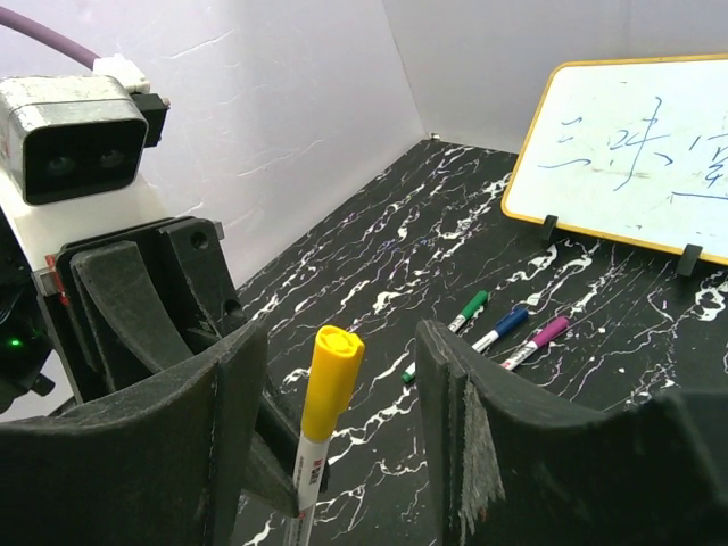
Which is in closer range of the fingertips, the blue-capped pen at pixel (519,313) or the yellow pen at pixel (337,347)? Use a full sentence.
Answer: Weighing the blue-capped pen at pixel (519,313) against the yellow pen at pixel (337,347), the one closer to the hand is the yellow pen.
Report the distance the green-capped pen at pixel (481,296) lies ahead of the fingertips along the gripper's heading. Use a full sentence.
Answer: The gripper's remaining advance to be level with the green-capped pen at pixel (481,296) is 228 mm.
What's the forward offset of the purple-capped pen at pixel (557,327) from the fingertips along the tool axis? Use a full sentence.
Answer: In the pointing direction, the distance still to close between the jaws and the purple-capped pen at pixel (557,327) is 163 mm.
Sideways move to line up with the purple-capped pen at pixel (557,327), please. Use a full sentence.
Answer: The side offset from the fingertips to the purple-capped pen at pixel (557,327) works out to 207 mm right.
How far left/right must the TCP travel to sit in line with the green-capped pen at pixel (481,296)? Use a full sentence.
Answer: With respect to the gripper tips, the lateral displacement of the green-capped pen at pixel (481,296) is 147 mm right.
